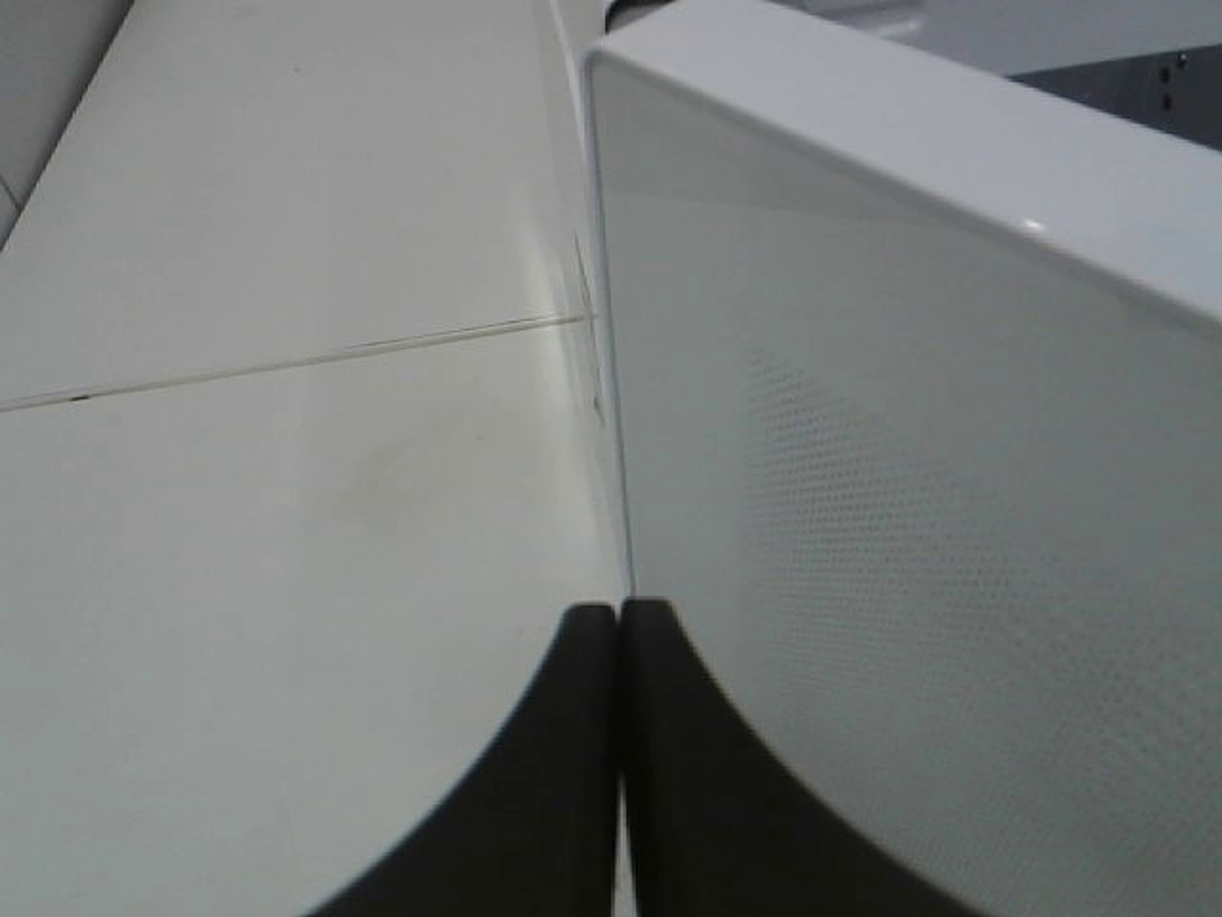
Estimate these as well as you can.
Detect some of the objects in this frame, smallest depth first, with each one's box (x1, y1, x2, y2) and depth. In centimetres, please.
- white panel: [590, 0, 1222, 917]; 14.1 cm
- white panel: [0, 329, 622, 917]; 39.3 cm
- white panel: [0, 0, 561, 401]; 65.4 cm

